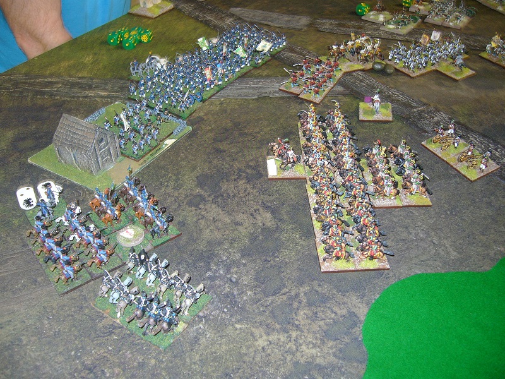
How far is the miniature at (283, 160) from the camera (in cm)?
55.3
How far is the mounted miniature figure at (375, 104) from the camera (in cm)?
63.0
